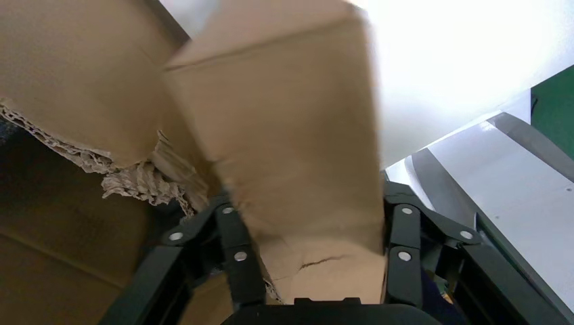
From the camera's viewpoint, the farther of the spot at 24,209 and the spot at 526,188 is the spot at 526,188.
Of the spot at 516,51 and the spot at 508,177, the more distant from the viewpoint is the spot at 508,177.
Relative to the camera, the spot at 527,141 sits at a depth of 67.4 cm.
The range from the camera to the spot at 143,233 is 47.5 cm.
